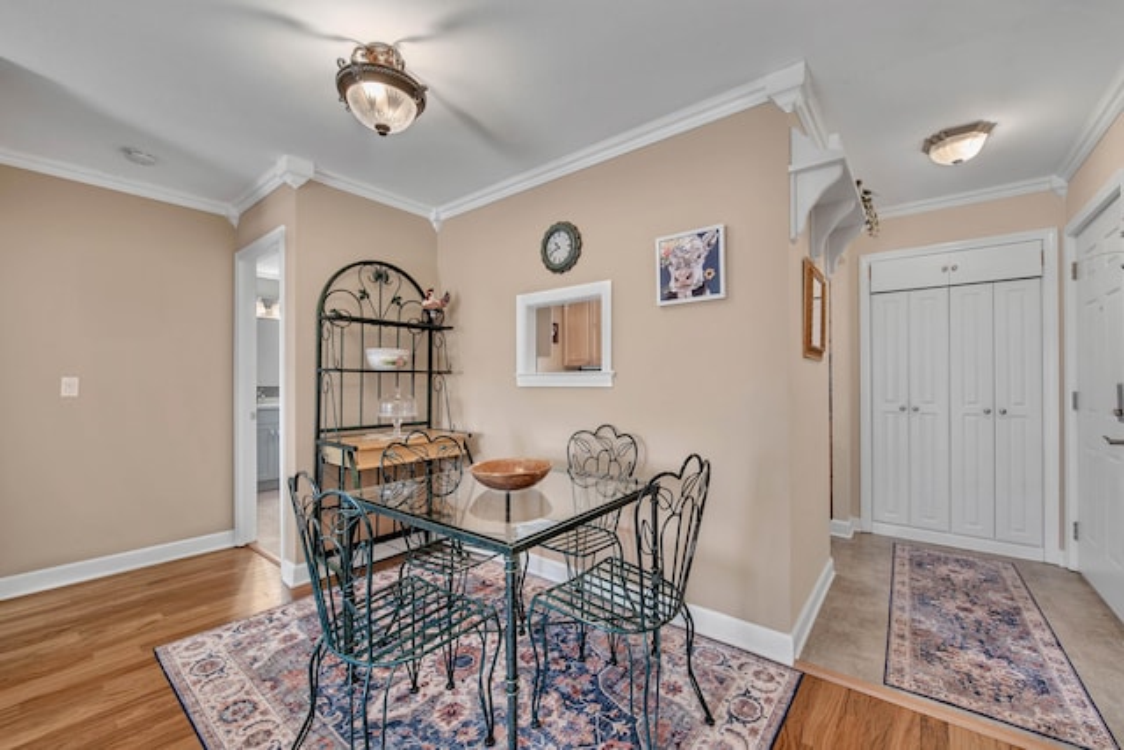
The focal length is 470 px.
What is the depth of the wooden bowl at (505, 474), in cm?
201.3
